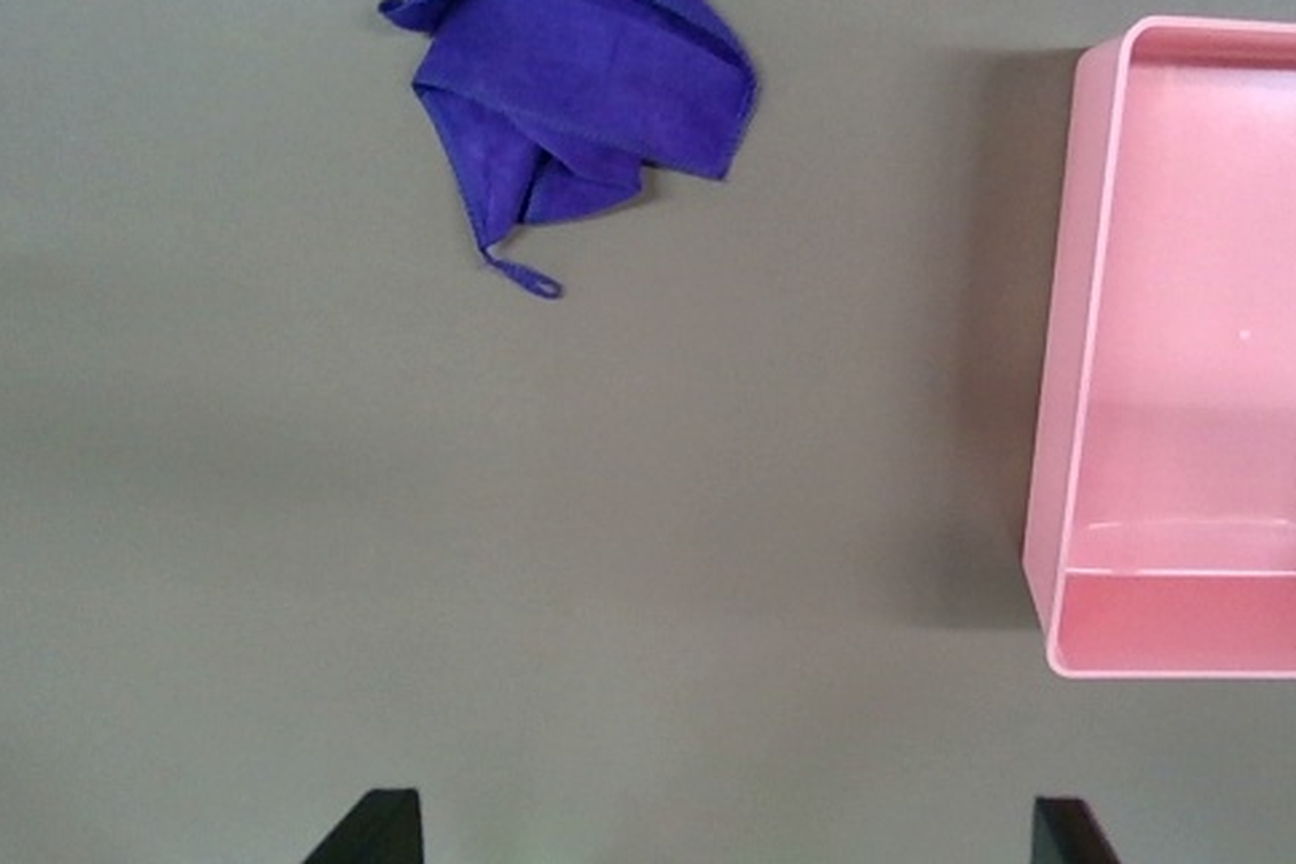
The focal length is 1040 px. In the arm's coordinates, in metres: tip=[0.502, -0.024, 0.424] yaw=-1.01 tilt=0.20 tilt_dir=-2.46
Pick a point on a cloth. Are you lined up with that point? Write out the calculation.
Cloth: at (580, 65)
Going straight down, the gripper lands at: (758, 308)
Error right in the picture ≈ -0.082 m
Error up in the picture ≈ 0.127 m
Picture right, in the arm's axes = (cos(yaw), sin(yaw)) = (cos(-1.01), sin(-1.01)) = (0.532, -0.847)
Picture up, in the arm's axes = (-sin(yaw), cos(yaw)) = (0.847, 0.532)
Move = error right × picture right + error up × picture up = -0.082 × (0.532, -0.847) + 0.127 × (0.847, 0.532) = (0.064, 0.137) m
New position = tip + move = (0.502, -0.024) + (0.064, 0.137) = (0.566, 0.113) m
Distance to move = √(0.064² + 0.137²) = 0.151 m
Lined up (within 0.02 m)? 0.151 ≥ 0.02, so no
